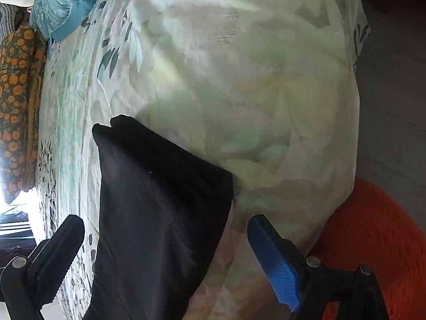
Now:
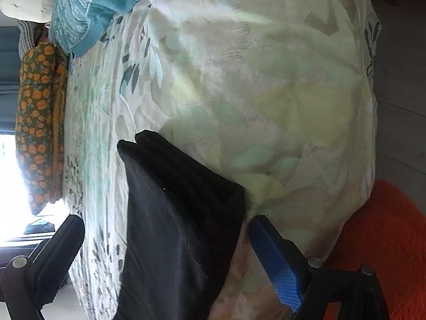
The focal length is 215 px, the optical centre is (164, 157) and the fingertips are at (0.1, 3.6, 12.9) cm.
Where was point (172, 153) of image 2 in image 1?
[151, 137]
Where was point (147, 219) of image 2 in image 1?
[122, 206]
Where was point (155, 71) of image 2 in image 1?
[135, 55]
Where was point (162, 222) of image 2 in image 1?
[142, 208]
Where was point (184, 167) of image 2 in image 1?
[166, 151]
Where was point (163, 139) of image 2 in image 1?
[139, 124]
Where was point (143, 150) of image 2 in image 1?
[119, 134]
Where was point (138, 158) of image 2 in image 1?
[116, 141]
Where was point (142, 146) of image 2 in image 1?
[118, 130]
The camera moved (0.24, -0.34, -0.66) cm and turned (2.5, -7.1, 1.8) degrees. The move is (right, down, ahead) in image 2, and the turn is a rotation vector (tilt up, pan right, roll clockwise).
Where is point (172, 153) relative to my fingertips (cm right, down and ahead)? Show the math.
Same point in image 1: (151, 137)
Lens distortion: small
Without the rotation = (151, 137) rotated by (-2.5, 7.1, -1.8) degrees = (177, 146)
Shift in y = 146 - 153 = -7 px, too small to triangulate
Depth by eye ≈ 15.8 cm
Right of the camera = (x - centre x) × depth / focal length = (172 - 164) × 15.8 / 215 = 0.6 cm
Down from the camera = (y - centre y) × depth / focal length = (153 - 157) × 15.8 / 215 = -0.3 cm
Offset = (right, down, depth) - fingertips = (0.6, -0.3, 15.8) - (0.1, 3.6, 12.9) = (0.5, -3.9, 2.9) cm
Between the fingers? no
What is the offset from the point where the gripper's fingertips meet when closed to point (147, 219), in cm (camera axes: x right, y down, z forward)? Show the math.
Same point in image 1: (122, 206)
Lens distortion: small
Without the rotation = (122, 206) rotated by (-2.5, 7.1, -1.8) degrees = (151, 216)
Shift in x = 151 - 147 = 4 px, too small to triangulate
Depth by eye ≈ 19.7 cm
Right of the camera = (x - centre x) × depth / focal length = (147 - 164) × 19.7 / 215 = -1.6 cm
Down from the camera = (y - centre y) × depth / focal length = (219 - 157) × 19.7 / 215 = 5.7 cm
Offset = (right, down, depth) - fingertips = (-1.6, 5.7, 19.7) - (0.1, 3.6, 12.9) = (-1.7, 2.1, 6.8) cm
Between the fingers? no
